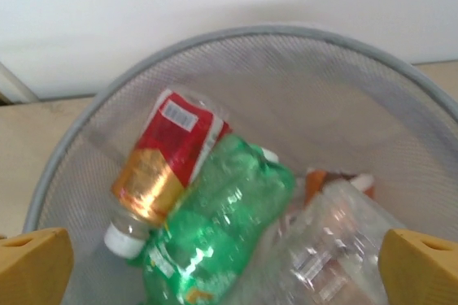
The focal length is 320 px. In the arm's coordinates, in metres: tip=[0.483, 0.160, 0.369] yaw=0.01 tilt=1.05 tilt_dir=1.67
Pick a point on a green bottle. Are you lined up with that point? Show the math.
Green bottle: pixel (195, 258)
Going straight down, the gripper lands at: (253, 287)
Error right in the image ≈ -0.034 m
Error up in the image ≈ 0.016 m
Image right, in the arm's axes = (cos(yaw), sin(yaw)) = (cos(0.01), sin(0.01)) = (1.000, 0.010)
Image up, in the arm's axes = (-sin(yaw), cos(yaw)) = (-0.010, 1.000)
Move = error right × image right + error up × image up = -0.034 × (1.000, 0.010) + 0.016 × (-0.010, 1.000) = (-0.034, 0.016) m
Target = tip + move = (0.483, 0.160) + (-0.034, 0.016) = (0.449, 0.176) m
Length of the move = √((-0.034)² + 0.016²) = 0.038 m
Lined up (within 0.02 m)? 0.038 ≥ 0.02, so no
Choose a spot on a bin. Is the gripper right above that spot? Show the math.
Bin: pixel (318, 97)
Going straight down, the gripper lands at: (253, 287)
Error right in the image ≈ 0.057 m
Error up in the image ≈ 0.138 m
Image right, in the arm's axes = (cos(yaw), sin(yaw)) = (cos(0.01), sin(0.01)) = (1.000, 0.010)
Image up, in the arm's axes = (-sin(yaw), cos(yaw)) = (-0.010, 1.000)
Move = error right × image right + error up × image up = 0.057 × (1.000, 0.010) + 0.138 × (-0.010, 1.000) = (0.056, 0.139) m
Target = tip + move = (0.483, 0.160) + (0.056, 0.139) = (0.539, 0.299) m
Length of the move = √(0.056² + 0.139²) = 0.150 m
Lined up (within 0.02 m)? 0.150 ≥ 0.02, so no
